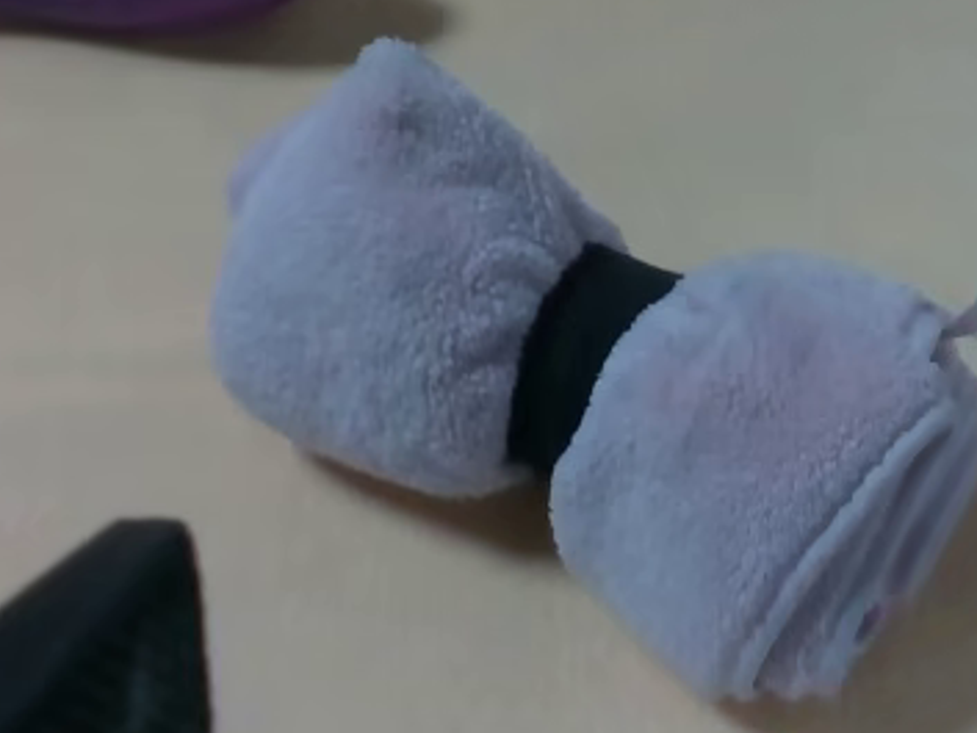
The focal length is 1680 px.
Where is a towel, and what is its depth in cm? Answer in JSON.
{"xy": [754, 430], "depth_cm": 34.0}
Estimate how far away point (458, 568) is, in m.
0.41
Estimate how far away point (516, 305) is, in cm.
37.0
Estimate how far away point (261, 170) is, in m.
0.40
